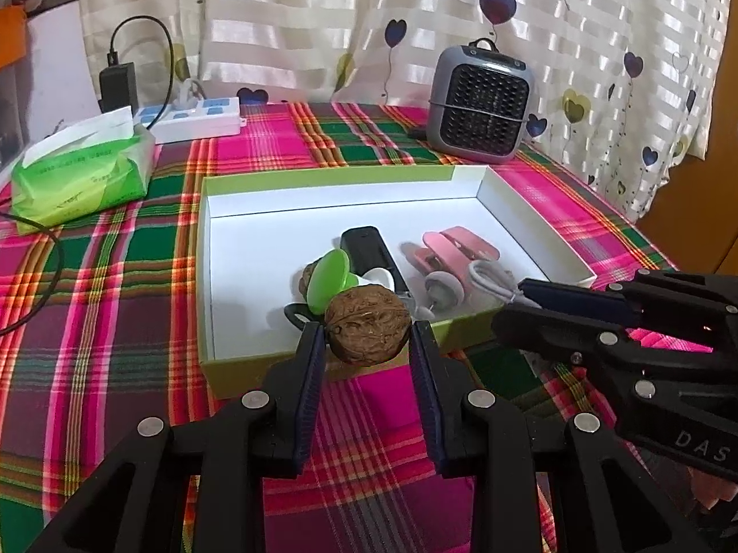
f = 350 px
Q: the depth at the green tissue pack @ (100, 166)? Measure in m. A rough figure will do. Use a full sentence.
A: Along the camera's viewing axis, the green tissue pack @ (100, 166) is 0.22 meters out.
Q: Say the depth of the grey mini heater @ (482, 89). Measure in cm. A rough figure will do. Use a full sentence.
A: The grey mini heater @ (482, 89) is at a depth of 35 centimeters.
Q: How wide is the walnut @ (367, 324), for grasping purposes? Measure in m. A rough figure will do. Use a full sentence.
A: The walnut @ (367, 324) measures 0.03 meters across.
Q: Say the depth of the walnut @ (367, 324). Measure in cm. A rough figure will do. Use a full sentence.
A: Relative to the camera, the walnut @ (367, 324) sits at a depth of 11 centimeters.
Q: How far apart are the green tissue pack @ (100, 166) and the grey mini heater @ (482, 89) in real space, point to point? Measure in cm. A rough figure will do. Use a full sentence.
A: The direct distance between the green tissue pack @ (100, 166) and the grey mini heater @ (482, 89) works out to 38 centimeters.
